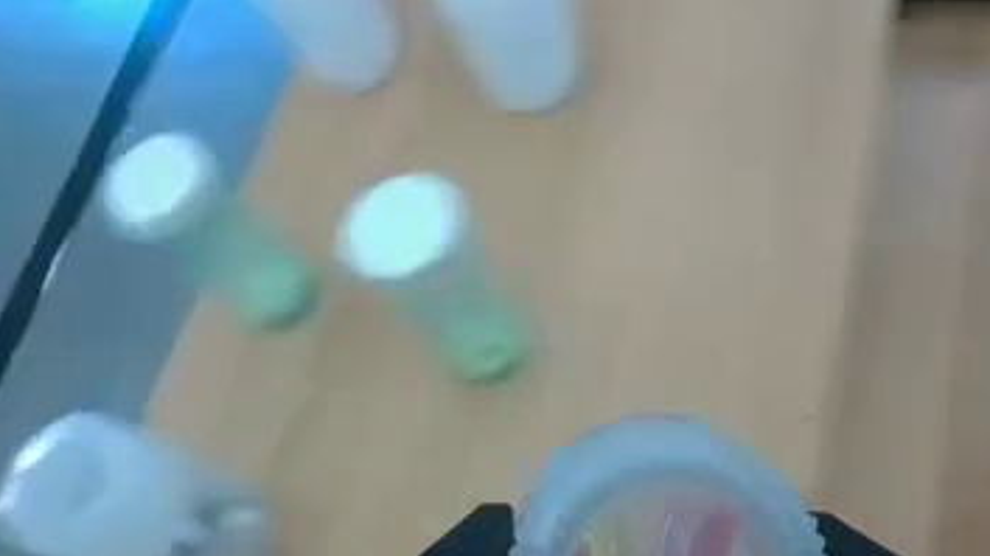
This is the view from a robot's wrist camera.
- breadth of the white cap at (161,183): 3.0 cm
